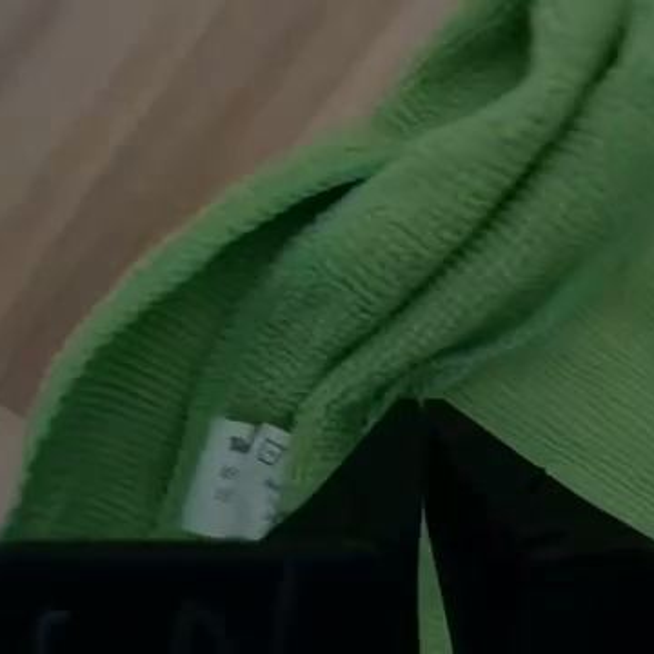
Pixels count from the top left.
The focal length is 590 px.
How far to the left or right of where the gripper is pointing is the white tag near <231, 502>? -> That's 3.7 cm to the left.
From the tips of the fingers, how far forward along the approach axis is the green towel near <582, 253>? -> Around 1.2 cm to go.
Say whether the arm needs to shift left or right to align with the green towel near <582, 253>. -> My answer: right.
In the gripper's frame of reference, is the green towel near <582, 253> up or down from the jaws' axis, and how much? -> Roughly 3.2 cm up.
